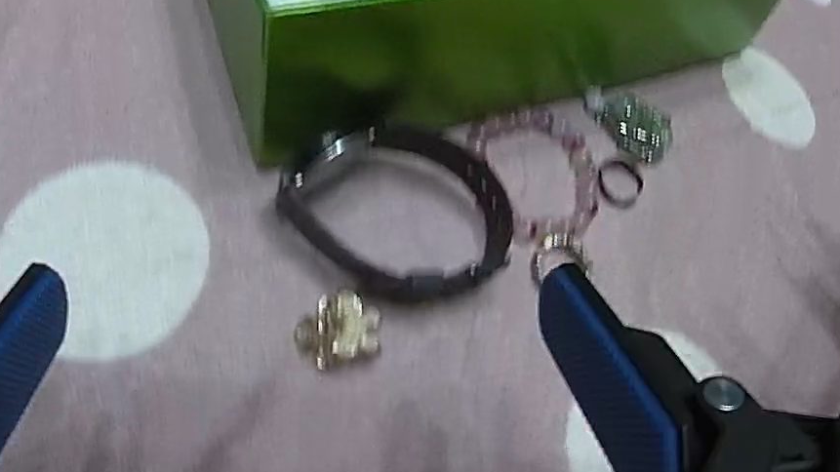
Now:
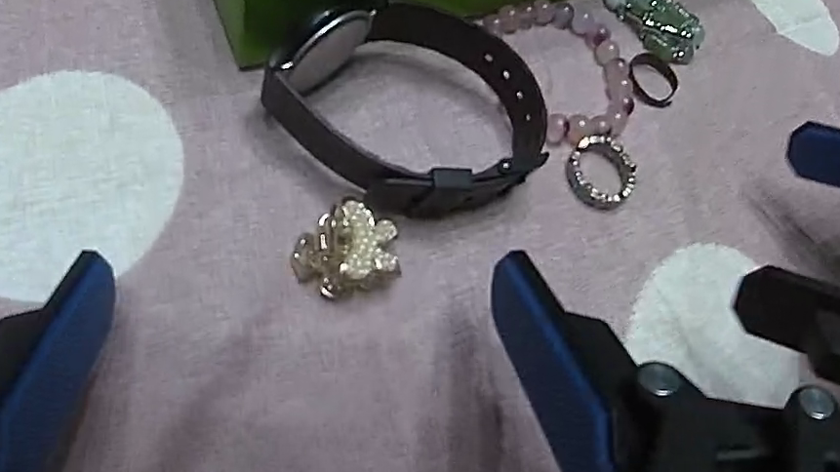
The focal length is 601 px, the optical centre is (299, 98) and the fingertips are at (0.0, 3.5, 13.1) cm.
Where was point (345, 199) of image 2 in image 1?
[341, 288]
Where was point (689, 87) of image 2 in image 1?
[655, 187]
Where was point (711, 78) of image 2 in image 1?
[679, 177]
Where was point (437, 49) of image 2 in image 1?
[428, 156]
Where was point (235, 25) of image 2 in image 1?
[255, 133]
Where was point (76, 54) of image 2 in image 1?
[117, 147]
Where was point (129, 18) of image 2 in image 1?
[163, 115]
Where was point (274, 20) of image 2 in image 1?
[288, 128]
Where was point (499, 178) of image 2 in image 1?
[466, 280]
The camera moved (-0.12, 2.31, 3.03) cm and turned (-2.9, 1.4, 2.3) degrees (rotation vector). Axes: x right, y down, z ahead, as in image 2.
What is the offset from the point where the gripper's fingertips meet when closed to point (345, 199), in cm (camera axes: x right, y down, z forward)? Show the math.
Match in image 1: (341, 288)
Lens distortion: too large to triangulate
Depth ≈ 13.6 cm
Right of the camera = (x - centre x) * depth / focal length = (345 - 299) * 13.6 / 601 = 1.0 cm
Down from the camera = (y - centre y) * depth / focal length = (199 - 98) * 13.6 / 601 = 2.3 cm
Offset = (right, down, depth) - fingertips = (1.0, 2.3, 13.6) - (0.0, 3.5, 13.1) = (1.0, -1.2, 0.5) cm
Would the fingertips close on that exact spot? maybe
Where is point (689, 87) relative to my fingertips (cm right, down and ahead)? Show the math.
Match in image 1: (655, 187)
Lens distortion: too large to triangulate
Depth ≈ 18.4 cm
Right of the camera ≈ 14.1 cm
Down from the camera ≈ -0.4 cm
Offset = (right, down, depth) - fingertips = (14.1, -0.4, 18.4) - (0.0, 3.5, 13.1) = (14.1, -3.9, 5.3) cm
Would the fingertips close on that exact spot? no
